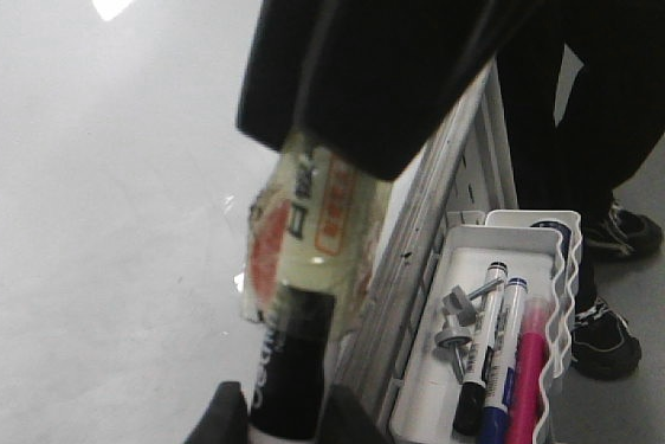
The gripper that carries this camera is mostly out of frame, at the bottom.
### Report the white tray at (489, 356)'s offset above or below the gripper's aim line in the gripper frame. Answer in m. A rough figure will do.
0.13 m down

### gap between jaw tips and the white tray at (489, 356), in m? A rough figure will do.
0.32 m

